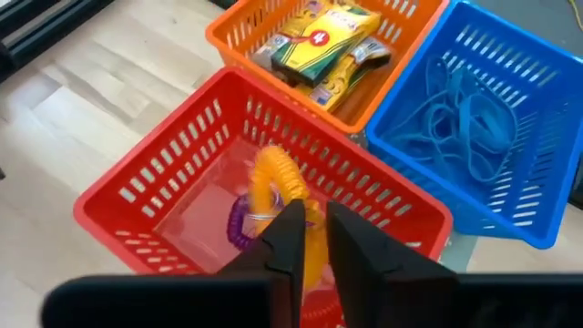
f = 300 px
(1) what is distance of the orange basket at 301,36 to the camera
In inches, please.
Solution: 8.4 inches from the camera.
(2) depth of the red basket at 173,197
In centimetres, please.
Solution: About 18.5 centimetres from the camera.
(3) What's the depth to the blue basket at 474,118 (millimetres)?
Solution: Estimated at 231 millimetres.
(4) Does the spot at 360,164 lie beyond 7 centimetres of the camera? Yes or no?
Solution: Yes.
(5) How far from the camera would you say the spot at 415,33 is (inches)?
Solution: 9.7 inches or so.
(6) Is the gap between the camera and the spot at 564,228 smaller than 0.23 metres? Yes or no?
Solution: No.
